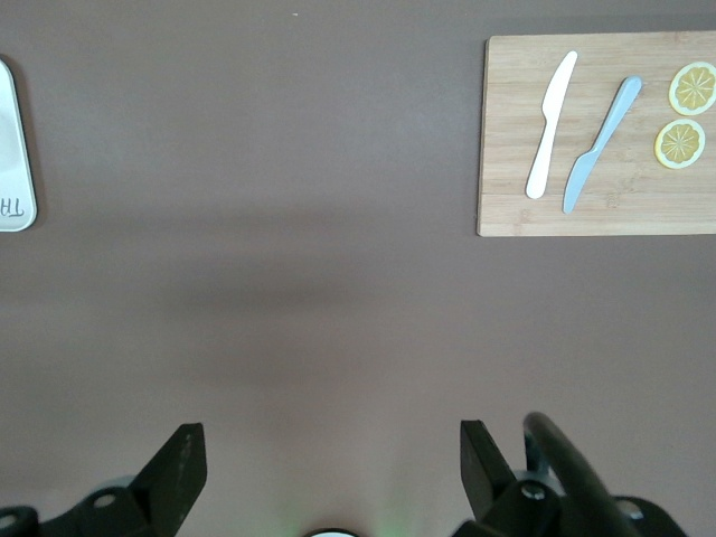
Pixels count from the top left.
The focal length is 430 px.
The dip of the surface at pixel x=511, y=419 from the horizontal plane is 0°.
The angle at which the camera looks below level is 77°.
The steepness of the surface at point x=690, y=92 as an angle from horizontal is 1°.
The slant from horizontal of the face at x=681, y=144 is 0°.
